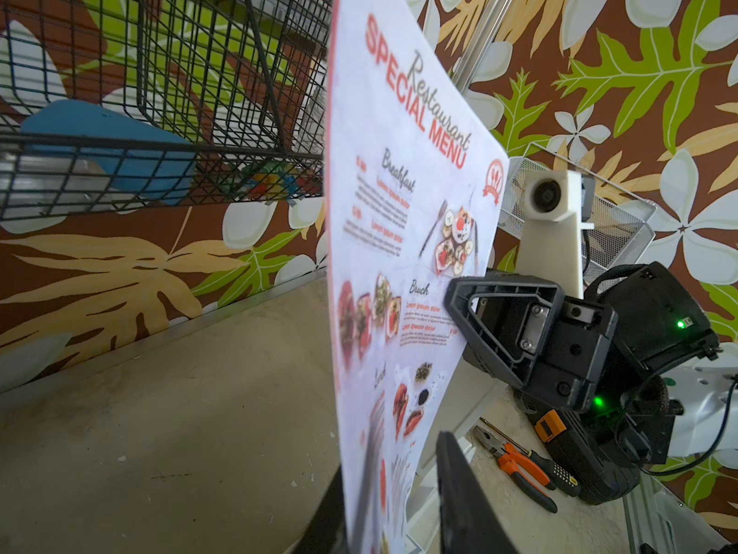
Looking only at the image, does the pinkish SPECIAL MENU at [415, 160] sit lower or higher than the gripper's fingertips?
In the image, the pinkish SPECIAL MENU at [415, 160] appears higher than the gripper's fingertips.
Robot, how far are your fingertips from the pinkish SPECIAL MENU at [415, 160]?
Looks like 0.085 meters.
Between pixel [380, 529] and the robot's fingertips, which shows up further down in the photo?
Pixel [380, 529] is further down in the photo.
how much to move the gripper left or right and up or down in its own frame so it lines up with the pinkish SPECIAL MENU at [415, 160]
It's 0.003 meters to the right and 0.073 meters up in the gripper's frame.
